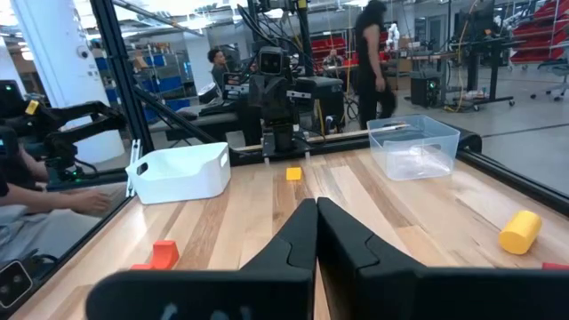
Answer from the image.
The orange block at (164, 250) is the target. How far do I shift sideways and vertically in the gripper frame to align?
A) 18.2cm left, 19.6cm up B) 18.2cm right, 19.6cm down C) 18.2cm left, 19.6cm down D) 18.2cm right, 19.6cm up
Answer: C)
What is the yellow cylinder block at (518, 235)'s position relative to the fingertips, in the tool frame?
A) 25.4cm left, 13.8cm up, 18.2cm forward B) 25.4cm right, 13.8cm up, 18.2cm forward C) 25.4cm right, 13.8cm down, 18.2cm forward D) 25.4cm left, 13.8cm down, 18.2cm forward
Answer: C)
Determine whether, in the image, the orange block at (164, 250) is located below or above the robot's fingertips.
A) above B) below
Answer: B)
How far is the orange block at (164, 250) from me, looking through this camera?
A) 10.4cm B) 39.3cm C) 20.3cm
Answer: B)
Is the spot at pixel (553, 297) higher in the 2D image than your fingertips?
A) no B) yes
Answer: A)
